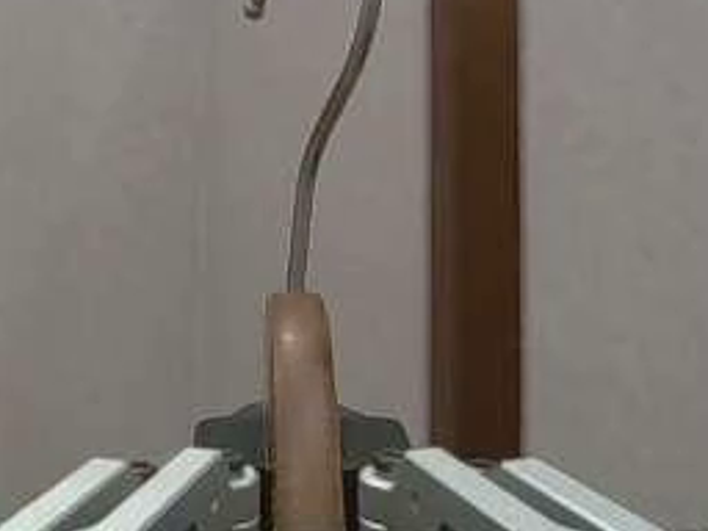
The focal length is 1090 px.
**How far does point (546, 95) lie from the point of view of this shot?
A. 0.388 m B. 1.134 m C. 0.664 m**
B.

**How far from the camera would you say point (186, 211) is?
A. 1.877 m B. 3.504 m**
A.

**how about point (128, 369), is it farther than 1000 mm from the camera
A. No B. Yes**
B.

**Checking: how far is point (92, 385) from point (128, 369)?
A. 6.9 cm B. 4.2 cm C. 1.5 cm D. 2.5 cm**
A.

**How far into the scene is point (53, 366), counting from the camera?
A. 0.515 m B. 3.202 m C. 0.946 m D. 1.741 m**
D.

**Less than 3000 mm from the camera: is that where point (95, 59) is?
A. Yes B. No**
A.

